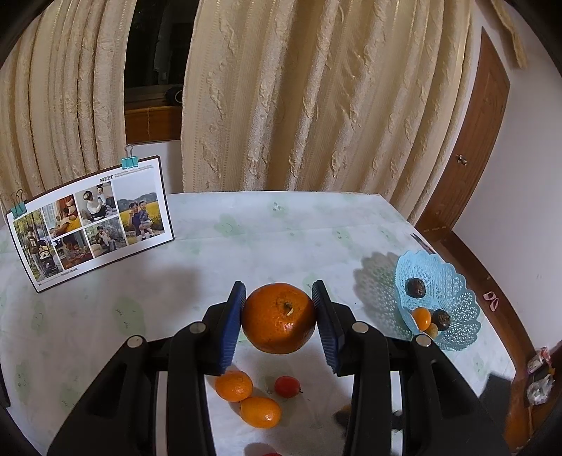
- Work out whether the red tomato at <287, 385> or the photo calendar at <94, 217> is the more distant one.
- the photo calendar
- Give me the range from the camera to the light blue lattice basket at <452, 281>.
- 32.7 centimetres
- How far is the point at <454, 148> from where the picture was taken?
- 105.8 centimetres
